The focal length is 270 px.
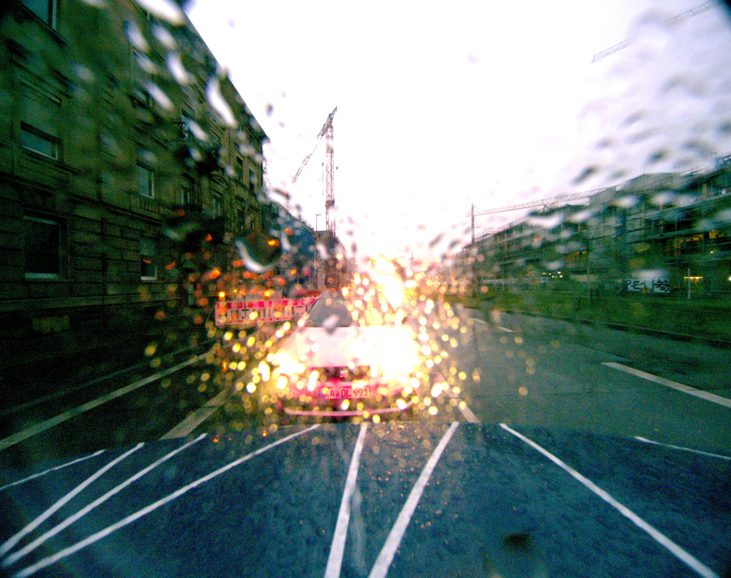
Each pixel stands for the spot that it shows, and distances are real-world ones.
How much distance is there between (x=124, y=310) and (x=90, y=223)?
3235mm

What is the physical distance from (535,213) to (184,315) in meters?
85.2

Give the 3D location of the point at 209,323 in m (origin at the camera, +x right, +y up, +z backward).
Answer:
(-6.19, -1.35, -10.68)

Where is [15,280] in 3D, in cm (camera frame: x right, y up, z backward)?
(-936, 24, -722)

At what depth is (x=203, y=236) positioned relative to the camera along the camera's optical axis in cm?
1412

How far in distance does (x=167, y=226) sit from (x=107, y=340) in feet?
20.9

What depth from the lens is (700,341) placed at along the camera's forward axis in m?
6.11

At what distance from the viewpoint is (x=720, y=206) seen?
37.2 meters

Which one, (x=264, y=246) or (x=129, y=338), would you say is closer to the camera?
(x=129, y=338)

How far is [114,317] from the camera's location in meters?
9.81

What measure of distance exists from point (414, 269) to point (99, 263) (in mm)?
61961

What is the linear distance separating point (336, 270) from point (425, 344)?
97.0 feet

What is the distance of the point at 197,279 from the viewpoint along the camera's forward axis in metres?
15.6

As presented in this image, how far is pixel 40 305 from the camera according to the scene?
7783mm

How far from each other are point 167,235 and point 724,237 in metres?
66.3

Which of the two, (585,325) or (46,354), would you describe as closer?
(46,354)

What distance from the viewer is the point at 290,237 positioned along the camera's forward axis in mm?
27163

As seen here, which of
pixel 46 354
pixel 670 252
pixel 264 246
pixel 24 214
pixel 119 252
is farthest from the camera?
pixel 670 252

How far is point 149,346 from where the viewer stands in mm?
7643

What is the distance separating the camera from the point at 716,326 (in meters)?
9.38

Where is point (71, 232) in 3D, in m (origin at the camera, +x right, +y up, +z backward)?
(-9.41, 1.80, -8.62)

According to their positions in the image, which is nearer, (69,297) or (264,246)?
(69,297)

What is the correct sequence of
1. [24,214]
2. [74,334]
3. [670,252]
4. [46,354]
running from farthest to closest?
1. [670,252]
2. [74,334]
3. [24,214]
4. [46,354]
